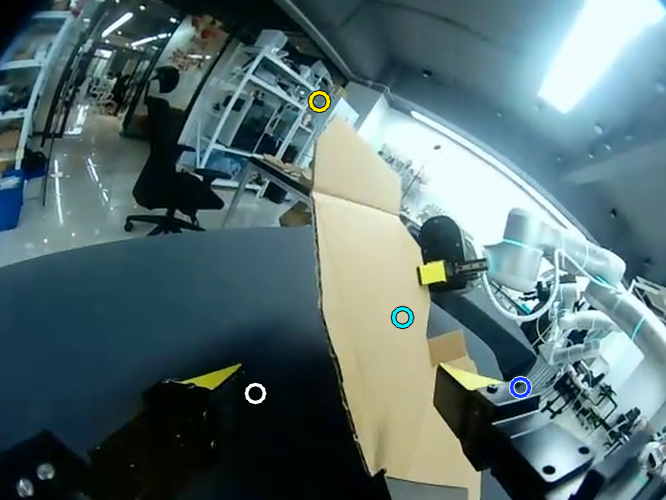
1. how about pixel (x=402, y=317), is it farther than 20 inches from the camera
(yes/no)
no
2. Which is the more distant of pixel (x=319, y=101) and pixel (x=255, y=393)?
pixel (x=319, y=101)
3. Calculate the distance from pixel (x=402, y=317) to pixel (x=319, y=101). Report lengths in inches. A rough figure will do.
around 158 inches
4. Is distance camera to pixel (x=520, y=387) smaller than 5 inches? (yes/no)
yes
